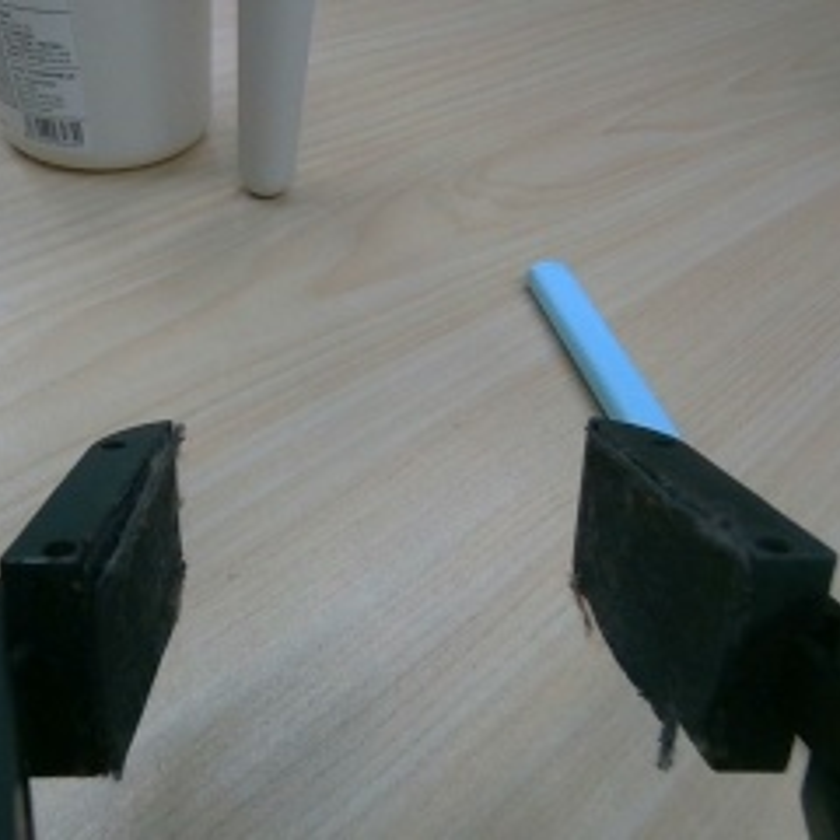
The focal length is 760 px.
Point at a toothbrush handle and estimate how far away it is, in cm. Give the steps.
Pixel: (267, 145)
Edge pixels: (239, 99), (302, 99)
Span in the image = 302 − 239 = 63 px
Actual span ≈ 1.7 cm
Distance from the camera = focal length × actual span ÷ span in the image = 760 × 1.7 ÷ 63 = 20.5 cm
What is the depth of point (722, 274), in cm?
23.1
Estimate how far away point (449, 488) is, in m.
0.161
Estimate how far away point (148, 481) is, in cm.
8.5
